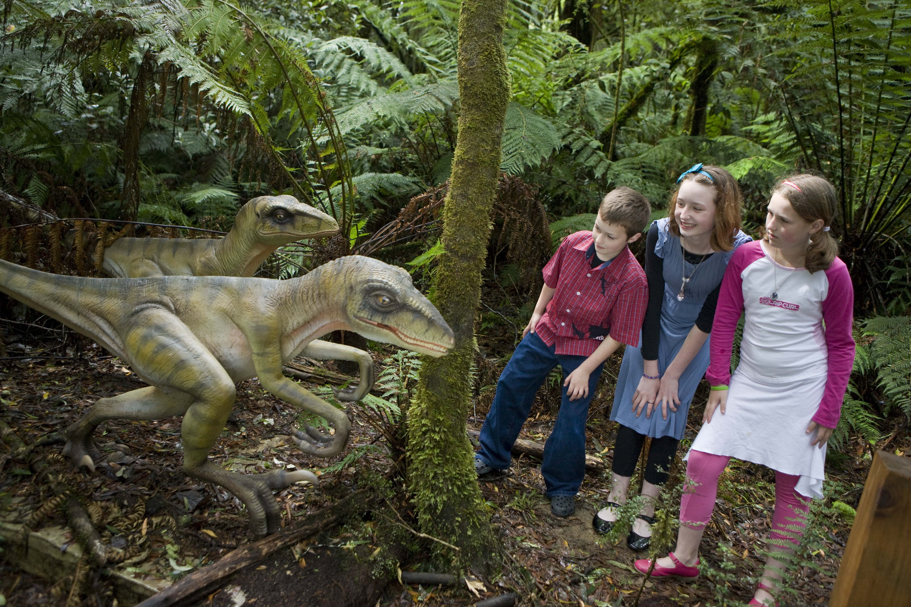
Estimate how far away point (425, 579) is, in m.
2.463
